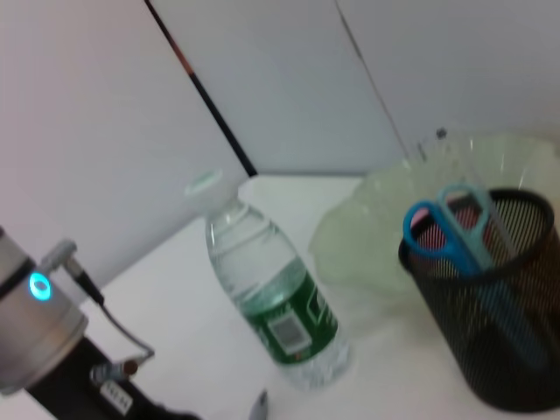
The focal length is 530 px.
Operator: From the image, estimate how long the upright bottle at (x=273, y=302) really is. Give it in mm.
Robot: Estimated 178 millimetres.
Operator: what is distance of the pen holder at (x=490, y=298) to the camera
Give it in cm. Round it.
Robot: I'd estimate 27 centimetres.
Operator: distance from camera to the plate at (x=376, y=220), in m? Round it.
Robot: The camera is 0.52 metres from the plate at (x=376, y=220).
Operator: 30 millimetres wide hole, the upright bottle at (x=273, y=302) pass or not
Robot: No
